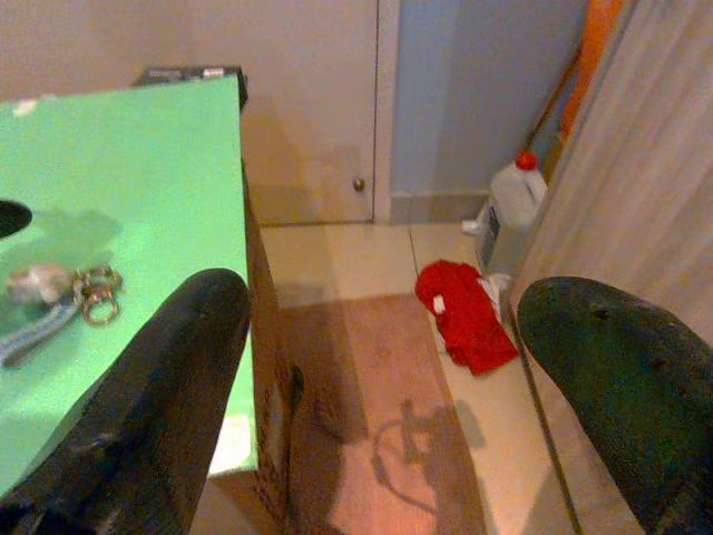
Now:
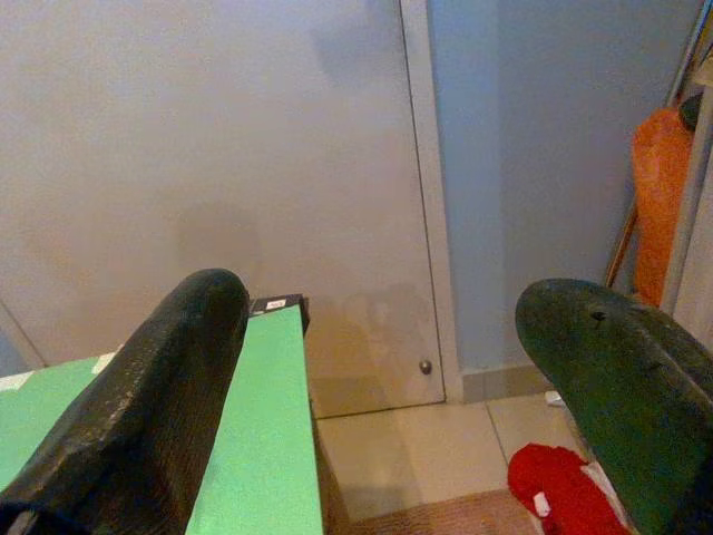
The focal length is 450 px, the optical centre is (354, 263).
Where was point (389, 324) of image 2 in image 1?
[329, 137]
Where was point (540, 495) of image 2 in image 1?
[439, 298]
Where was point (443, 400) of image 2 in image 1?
[371, 219]
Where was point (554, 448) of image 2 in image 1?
[459, 264]
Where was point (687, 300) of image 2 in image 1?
[594, 120]
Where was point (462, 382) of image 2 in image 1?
[391, 204]
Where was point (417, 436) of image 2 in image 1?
[342, 247]
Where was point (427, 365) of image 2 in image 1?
[360, 182]
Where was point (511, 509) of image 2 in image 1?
[414, 308]
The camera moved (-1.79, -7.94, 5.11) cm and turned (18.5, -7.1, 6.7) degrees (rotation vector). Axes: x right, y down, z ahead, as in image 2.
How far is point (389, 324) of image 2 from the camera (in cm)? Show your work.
Same point in image 1: (329, 137)
Lens distortion: small
With the camera's turn undone = (329, 137) rotated by (-18.5, 7.1, -6.7) degrees = (379, 286)
Parallax in y = 286 - 324 = -38 px
Pixels from centre = 286 - 263 = 23 px
Depth = (focal length × move down - pixels from centre × move ahead) / parallax = (450 × (-7.94) - 23 × 5.11) / (-38) = (-3573 - 117.53) / (-38) = -3690.53 / (-38) = 97.1 cm
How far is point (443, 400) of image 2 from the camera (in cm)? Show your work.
Same point in image 1: (371, 219)
Lens distortion: small
With the camera's turn undone = (371, 219) rotated by (-18.5, 7.1, -6.7) degrees = (432, 361)
Parallax in y = 361 - 400 = -39 px
Pixels from centre = 361 - 263 = 98 px
Depth = (focal length × move down - pixels from centre × move ahead) / parallax = (450 × (-7.94) - 98 × 5.11) / (-39) = (-3573 - 500.78) / (-39) = -4073.78 / (-39) = 104.5 cm
